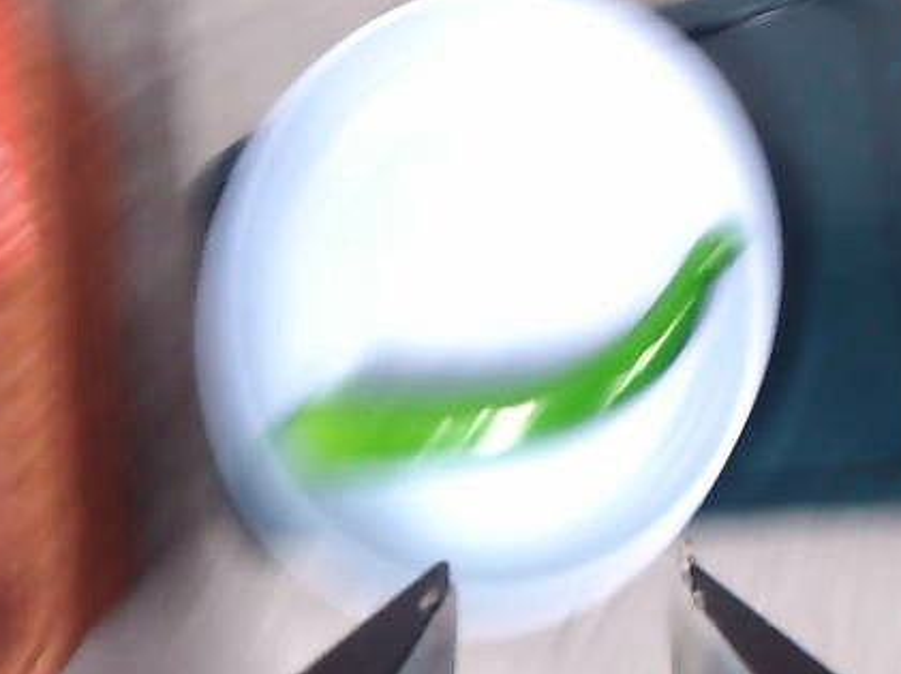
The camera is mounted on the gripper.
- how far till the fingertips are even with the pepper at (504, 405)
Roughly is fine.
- 16 centimetres
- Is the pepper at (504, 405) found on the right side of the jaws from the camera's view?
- no
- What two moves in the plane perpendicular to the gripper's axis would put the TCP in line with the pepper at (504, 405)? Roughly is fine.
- 2 centimetres to the left; 3 centimetres down
